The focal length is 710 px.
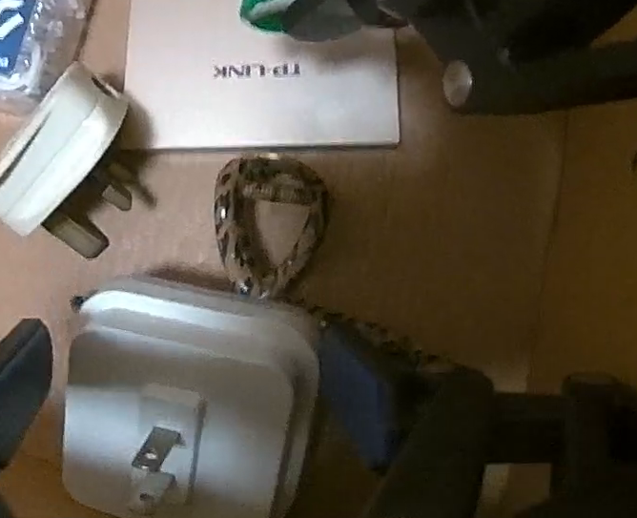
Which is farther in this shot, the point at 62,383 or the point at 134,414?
the point at 62,383

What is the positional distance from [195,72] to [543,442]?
0.154 m

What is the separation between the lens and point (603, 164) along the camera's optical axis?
0.167 metres

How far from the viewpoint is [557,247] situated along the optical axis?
0.195 metres

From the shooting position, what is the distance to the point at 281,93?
206 mm

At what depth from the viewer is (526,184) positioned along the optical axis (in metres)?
0.206

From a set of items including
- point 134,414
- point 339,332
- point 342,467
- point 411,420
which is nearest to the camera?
point 411,420

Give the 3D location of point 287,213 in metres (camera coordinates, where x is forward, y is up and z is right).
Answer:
(0.207, 0.013, -0.009)

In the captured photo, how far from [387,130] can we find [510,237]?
48 mm

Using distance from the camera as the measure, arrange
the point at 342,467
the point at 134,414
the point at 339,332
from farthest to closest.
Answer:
the point at 342,467
the point at 134,414
the point at 339,332

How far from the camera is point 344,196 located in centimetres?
20.8

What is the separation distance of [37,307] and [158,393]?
7.2 centimetres

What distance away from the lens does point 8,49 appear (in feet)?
0.618

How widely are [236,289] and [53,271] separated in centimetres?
5.7

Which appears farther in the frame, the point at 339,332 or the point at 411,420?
the point at 339,332

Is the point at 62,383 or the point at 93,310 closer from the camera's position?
the point at 93,310

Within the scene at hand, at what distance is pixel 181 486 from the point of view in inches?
6.21

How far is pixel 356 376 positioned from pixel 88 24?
0.161m

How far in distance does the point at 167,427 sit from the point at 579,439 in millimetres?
99

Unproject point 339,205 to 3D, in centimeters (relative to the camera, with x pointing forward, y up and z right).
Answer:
(20.7, 1.5, 0.6)

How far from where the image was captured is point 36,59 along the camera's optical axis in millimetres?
195

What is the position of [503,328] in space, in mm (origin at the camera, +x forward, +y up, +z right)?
(202, -21, 54)

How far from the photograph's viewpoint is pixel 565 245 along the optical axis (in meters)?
0.189
